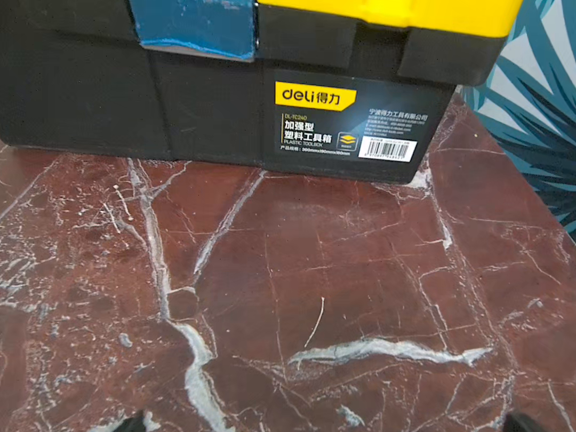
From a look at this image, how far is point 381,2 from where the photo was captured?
0.634ft

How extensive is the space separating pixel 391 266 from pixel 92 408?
19.6 cm

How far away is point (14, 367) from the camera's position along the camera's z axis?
8.11 inches

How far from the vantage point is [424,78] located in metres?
0.218

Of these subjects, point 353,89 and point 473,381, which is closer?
point 473,381

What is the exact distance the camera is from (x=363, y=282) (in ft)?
0.812

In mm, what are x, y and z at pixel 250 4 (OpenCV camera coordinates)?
(-19, -104, 198)

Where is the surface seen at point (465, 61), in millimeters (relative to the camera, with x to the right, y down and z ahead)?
(106, -85, 206)

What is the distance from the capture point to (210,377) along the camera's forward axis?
0.205 metres

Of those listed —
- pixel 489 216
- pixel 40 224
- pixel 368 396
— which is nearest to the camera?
pixel 368 396

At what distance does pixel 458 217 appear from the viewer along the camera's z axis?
11.38 inches

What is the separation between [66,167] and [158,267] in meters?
0.120

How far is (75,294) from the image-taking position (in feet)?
0.766

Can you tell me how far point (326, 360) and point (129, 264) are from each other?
141 millimetres

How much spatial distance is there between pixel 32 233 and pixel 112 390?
4.87 inches

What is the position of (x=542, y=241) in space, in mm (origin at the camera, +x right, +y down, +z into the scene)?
(212, 20, 278)

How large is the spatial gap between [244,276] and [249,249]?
0.068 ft

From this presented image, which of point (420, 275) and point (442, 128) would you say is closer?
point (420, 275)

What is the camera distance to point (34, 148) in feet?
1.017

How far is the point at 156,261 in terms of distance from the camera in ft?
0.824

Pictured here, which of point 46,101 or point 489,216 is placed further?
point 489,216

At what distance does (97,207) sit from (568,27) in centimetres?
42.9

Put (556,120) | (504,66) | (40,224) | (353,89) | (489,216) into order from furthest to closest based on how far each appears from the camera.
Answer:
(504,66), (556,120), (489,216), (40,224), (353,89)
